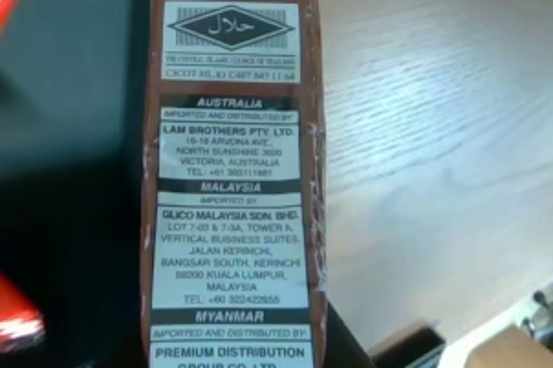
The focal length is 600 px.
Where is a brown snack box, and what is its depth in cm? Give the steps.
Position in the image: (233, 189)
Endpoints: (149, 98), (321, 98)
Size in pixels = 321 − 149 = 172 px
True size ≈ 2.2 cm
Distance from the camera = focal length × true size ÷ size in pixels = 600 × 2.2 ÷ 172 = 7.7 cm
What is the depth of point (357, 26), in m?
0.342
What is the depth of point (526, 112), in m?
0.508
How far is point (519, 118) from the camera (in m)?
0.504
